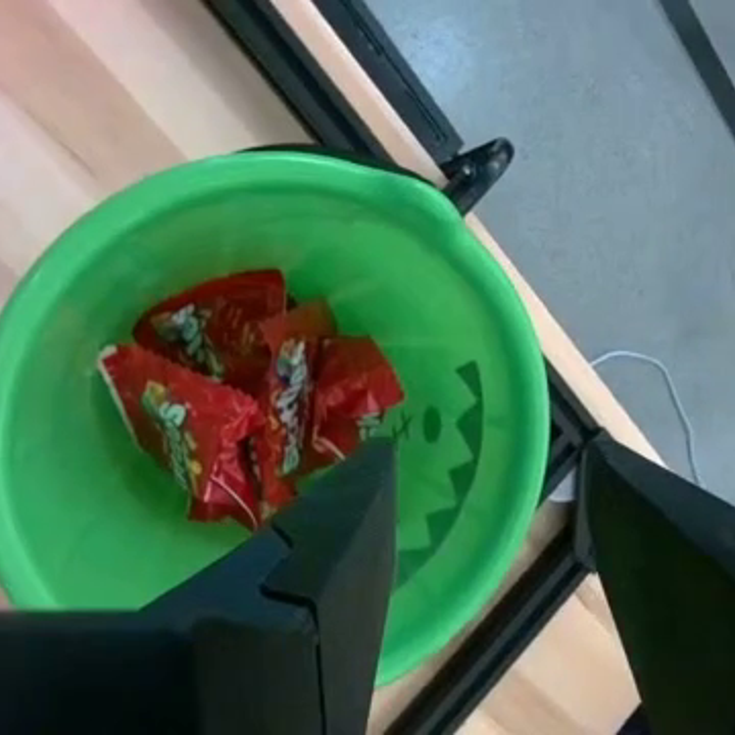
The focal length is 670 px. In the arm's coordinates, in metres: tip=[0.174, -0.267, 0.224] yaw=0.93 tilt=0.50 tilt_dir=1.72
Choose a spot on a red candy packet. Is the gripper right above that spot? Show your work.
Red candy packet: at (356, 390)
Where the gripper would land: (317, 400)
Error right in the picture ≈ 0.014 m
Error up in the picture ≈ 0.004 m
Picture right, in the arm's axes = (cos(yaw), sin(yaw)) = (cos(0.93), sin(0.93)) = (0.598, 0.802)
Picture up, in the arm's axes = (-sin(yaw), cos(yaw)) = (-0.802, 0.598)
Move = error right × picture right + error up × picture up = 0.014 × (0.598, 0.802) + 0.004 × (-0.802, 0.598) = (0.005, 0.014) m
Target = tip + move = (0.174, -0.267) + (0.005, 0.014) = (0.179, -0.253) m
Length of the move = √(0.005² + 0.014²) = 0.015 m
Lined up (within 0.02 m)? 0.015 < 0.02, so yes
